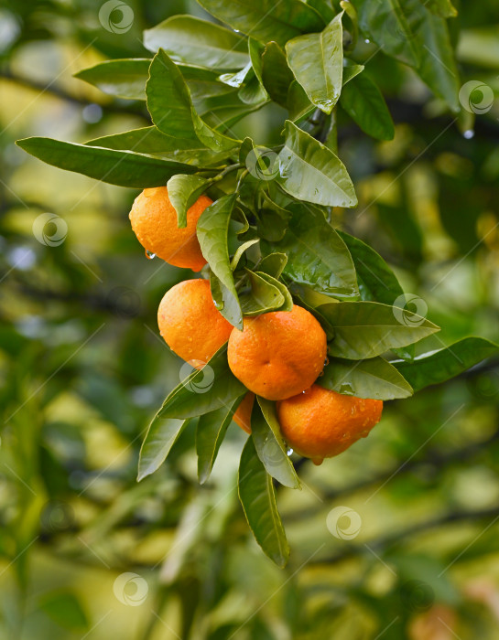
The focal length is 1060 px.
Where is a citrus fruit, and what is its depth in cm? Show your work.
Position in the image: (326, 421)
Edge pixels: (280, 426), (380, 415)
Size in the image = sqrt((380 - 280)**2 + (426 - 415)**2) = 101 px
True size ~ 5.8 cm
Distance from the camera = focal length * true size / size in the image = 1060 * 5.8 / 101 = 60.9 cm
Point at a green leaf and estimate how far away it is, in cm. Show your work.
Position in the image: (104, 162)
Edge pixels: (16, 144), (194, 171)
Size in the image = sqrt((194 - 16)**2 + (171 - 144)**2) = 180 px
True size ~ 9.6 cm
Distance from the camera = focal length * true size / size in the image = 1060 * 9.6 / 180 = 56.5 cm
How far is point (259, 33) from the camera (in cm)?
64.0
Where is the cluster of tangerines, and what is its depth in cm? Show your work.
Position in the image: (254, 348)
Edge pixels: (130, 211), (347, 447)
Size in the image = sqrt((347 - 130)**2 + (447 - 211)**2) = 321 px
True size ~ 18.3 cm
Distance from the camera = focal length * true size / size in the image = 1060 * 18.3 / 321 = 60.4 cm
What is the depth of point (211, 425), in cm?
60.8
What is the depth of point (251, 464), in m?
0.616
